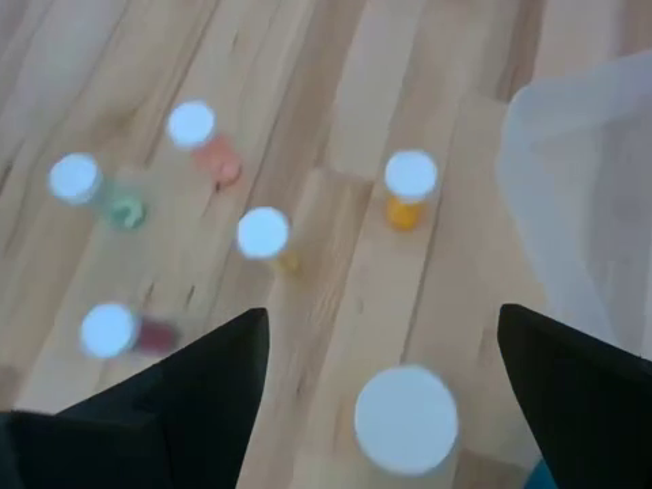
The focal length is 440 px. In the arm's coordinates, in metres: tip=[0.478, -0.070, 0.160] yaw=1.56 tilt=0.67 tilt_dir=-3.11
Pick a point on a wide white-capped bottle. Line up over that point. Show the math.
Wide white-capped bottle: at (405, 417)
Going straight down, the gripper lands at: (368, 367)
Error right in the picture ≈ 0.014 m
Error up in the picture ≈ -0.026 m
Picture right, in the arm's axes = (cos(yaw), sin(yaw)) = (cos(1.56), sin(1.56)) = (0.011, 1.000)
Picture up, in the arm's axes = (-sin(yaw), cos(yaw)) = (-1.000, 0.011)
Move = error right × picture right + error up × picture up = 0.014 × (0.011, 1.000) + (-0.026) × (-1.000, 0.011) = (0.026, 0.014) m
Goal = tip + move = (0.478, -0.070) + (0.026, 0.014) = (0.504, -0.056) m
Distance to move = √(0.026² + 0.014²) = 0.030 m
Lined up before moving (within 0.02 m)? 0.030 ≥ 0.02, so no
